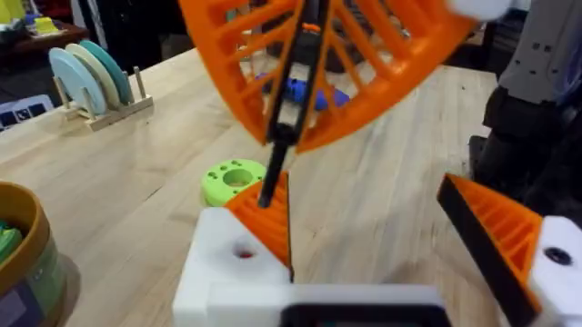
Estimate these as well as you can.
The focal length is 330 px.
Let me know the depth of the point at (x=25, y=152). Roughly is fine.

49 centimeters

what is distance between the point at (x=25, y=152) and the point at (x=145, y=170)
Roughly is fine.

19 centimeters

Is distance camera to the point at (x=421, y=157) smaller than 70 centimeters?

yes

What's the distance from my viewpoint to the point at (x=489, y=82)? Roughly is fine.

79 centimeters

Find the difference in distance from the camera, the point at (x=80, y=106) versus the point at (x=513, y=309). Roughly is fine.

43 centimeters

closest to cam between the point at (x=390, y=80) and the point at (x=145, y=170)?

the point at (x=390, y=80)

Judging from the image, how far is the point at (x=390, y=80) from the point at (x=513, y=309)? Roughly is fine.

11 centimeters

